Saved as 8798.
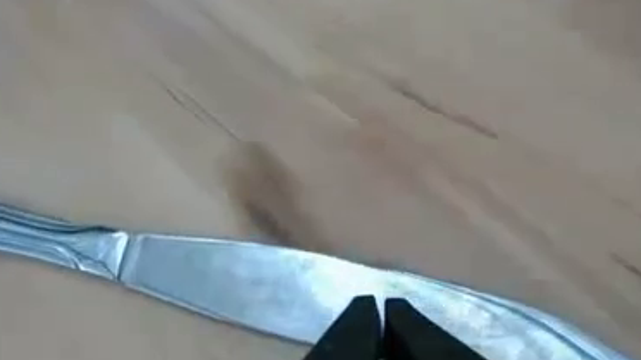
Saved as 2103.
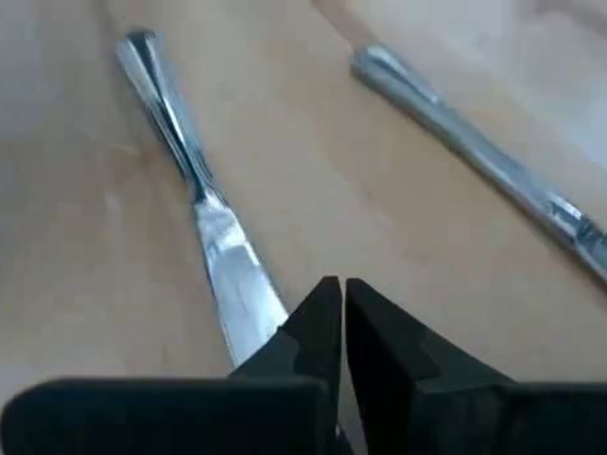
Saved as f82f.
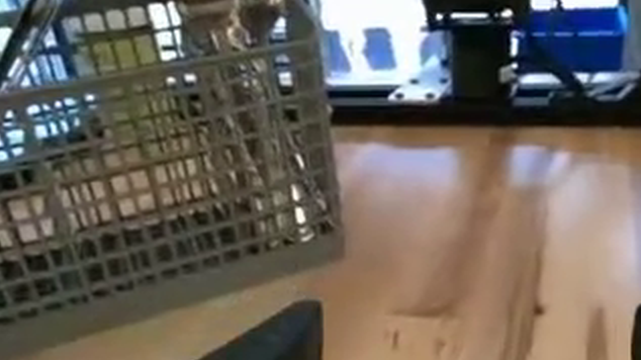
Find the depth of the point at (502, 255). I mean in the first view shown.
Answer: 0.106m
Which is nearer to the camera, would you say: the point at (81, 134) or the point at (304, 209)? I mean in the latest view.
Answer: the point at (81, 134)
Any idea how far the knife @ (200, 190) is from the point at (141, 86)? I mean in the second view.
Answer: 0.059m
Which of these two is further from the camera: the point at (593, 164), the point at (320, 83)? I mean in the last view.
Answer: the point at (593, 164)
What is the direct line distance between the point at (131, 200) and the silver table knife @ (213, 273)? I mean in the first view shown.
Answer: 0.027m
